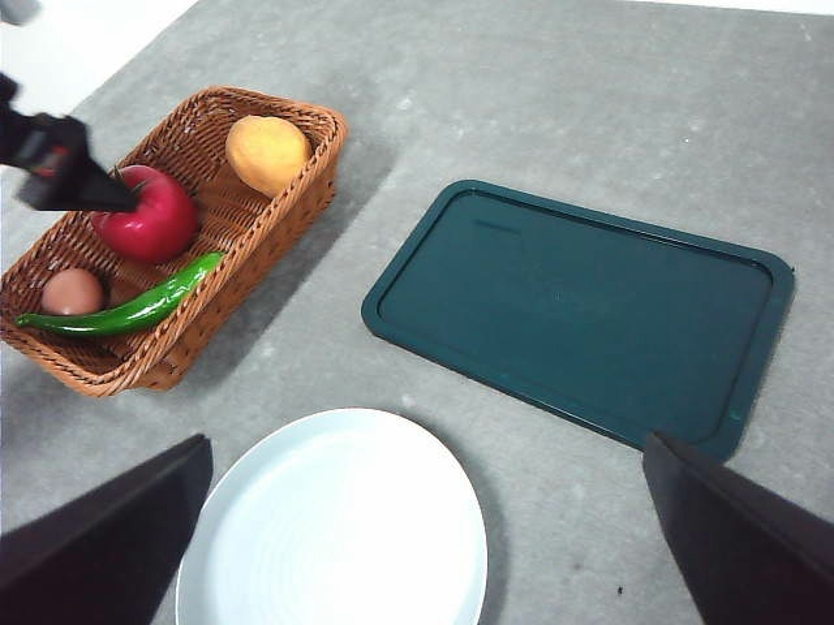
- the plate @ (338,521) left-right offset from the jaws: Left by 55 millimetres.
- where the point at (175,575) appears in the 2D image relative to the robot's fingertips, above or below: Below.
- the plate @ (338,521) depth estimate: 360 millimetres.
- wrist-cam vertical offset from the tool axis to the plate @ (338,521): Down by 179 millimetres.
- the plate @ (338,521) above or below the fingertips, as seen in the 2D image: Below.
